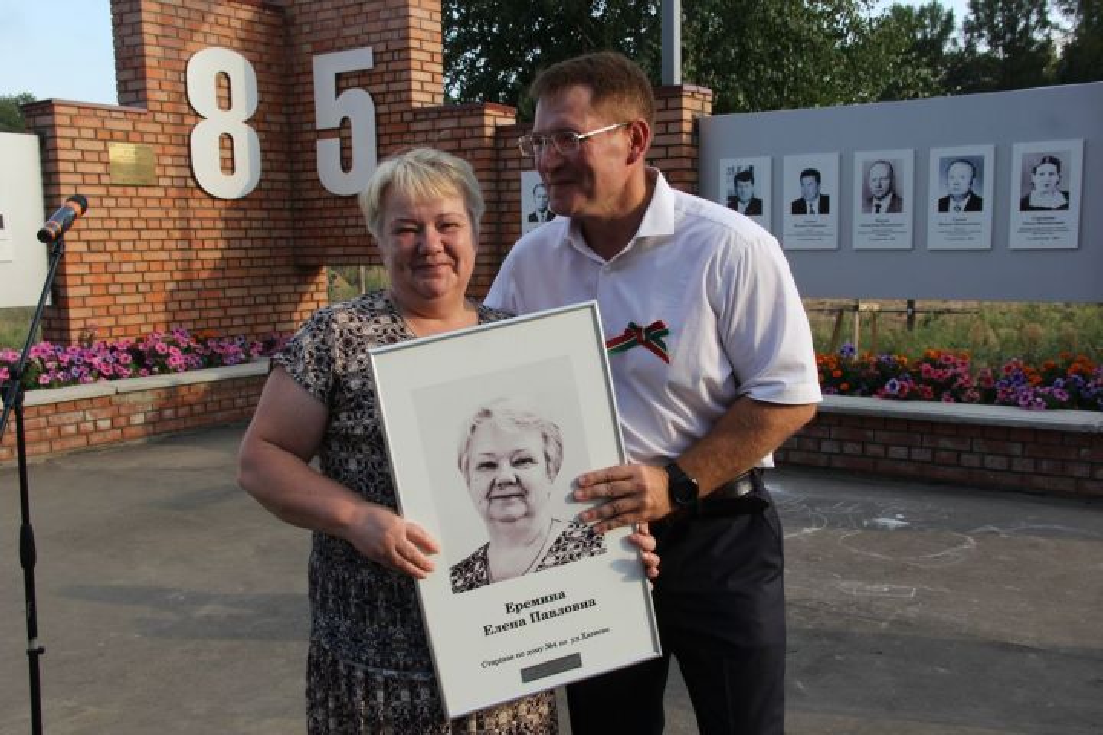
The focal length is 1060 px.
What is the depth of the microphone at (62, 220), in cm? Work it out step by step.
Edge pixels: (85, 196), (40, 242)
Physical size parallel to the image plane ~ 22.3 cm
Apparent size = sqrt((85 - 40)**2 + (242 - 196)**2) = 64 px
Depth = focal length * physical size / apparent size = 1060 * 22.3 / 64 = 369.3 cm
